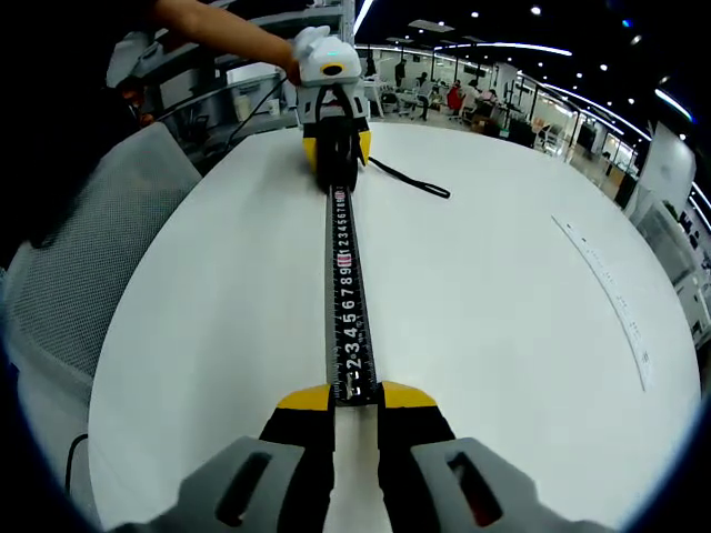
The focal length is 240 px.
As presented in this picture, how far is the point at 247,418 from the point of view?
11.1 centimetres

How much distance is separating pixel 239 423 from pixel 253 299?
0.095 meters

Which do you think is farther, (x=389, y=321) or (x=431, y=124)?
(x=431, y=124)

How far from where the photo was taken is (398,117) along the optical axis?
3586 mm

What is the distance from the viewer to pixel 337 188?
25.0 cm

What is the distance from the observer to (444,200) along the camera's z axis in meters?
0.266

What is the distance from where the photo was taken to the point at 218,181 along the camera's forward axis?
12.50 inches

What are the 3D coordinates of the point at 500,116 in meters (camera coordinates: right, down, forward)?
(2.629, -2.959, 3.052)

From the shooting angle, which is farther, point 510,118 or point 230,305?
point 510,118

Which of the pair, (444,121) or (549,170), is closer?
(549,170)

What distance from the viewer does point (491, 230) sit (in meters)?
0.231

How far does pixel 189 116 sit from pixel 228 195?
4.289 feet

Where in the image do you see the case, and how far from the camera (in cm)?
[334, 157], 23.4 cm

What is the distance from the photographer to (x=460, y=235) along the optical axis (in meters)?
0.222

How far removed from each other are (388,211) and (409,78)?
5.582 meters

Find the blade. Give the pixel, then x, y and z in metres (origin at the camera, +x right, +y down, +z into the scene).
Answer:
[344,284], at (-0.010, 0.007, 0.167)

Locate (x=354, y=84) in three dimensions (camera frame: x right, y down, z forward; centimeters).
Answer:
(-0.6, -25.5, 24.1)

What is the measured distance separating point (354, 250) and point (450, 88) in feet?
18.719

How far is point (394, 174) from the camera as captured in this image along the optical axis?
0.978 feet
